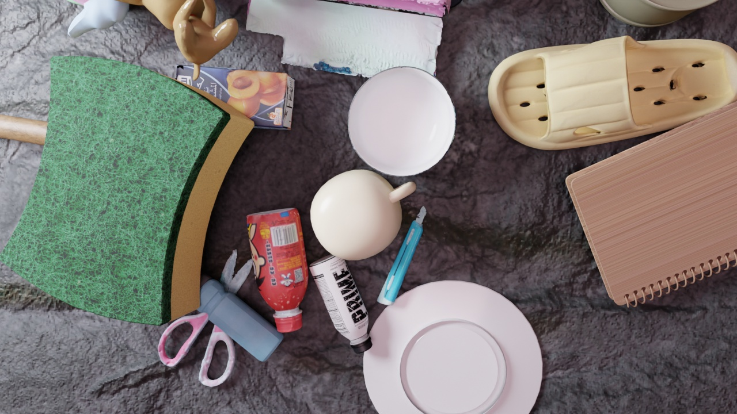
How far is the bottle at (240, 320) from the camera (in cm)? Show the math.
Edges: (200, 290), (274, 350)
Physical size ≈ 11.1 cm
Apparent size = √((274 − 200)² + (350 − 290)²) = 95 px
Focal length ≈ 530 px
Depth = focal length × physical size / apparent size = 530 × 11.1 / 95 = 61.9 cm
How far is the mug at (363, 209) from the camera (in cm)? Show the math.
Edges: (310, 214), (402, 214)
Physical size ≈ 9.9 cm
Apparent size = 402 − 310 = 92 px
Depth = focal length × physical size / apparent size = 530 × 9.9 / 92 = 57.0 cm
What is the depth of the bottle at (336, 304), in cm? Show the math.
Edges: (323, 257), (364, 351)
Physical size ≈ 11.8 cm
Apparent size = √((364 − 323)² + (351 − 257)²) = 103 px
Depth = focal length × physical size / apparent size = 530 × 11.8 / 103 = 60.7 cm
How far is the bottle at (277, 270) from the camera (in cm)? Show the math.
Edges: (271, 210), (290, 332)
Physical size ≈ 14.0 cm
Apparent size = √((290 − 271)² + (332 − 210)²) = 123 px
Depth = focal length × physical size / apparent size = 530 × 14.0 / 123 = 60.3 cm
